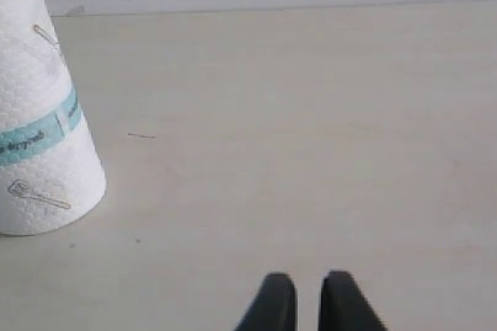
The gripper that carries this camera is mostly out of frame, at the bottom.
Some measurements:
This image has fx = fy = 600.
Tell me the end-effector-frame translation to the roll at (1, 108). left by 16.6 centimeters / down by 2.1 centimeters / forward by 22.1 centimeters
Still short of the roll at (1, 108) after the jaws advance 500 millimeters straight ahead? no
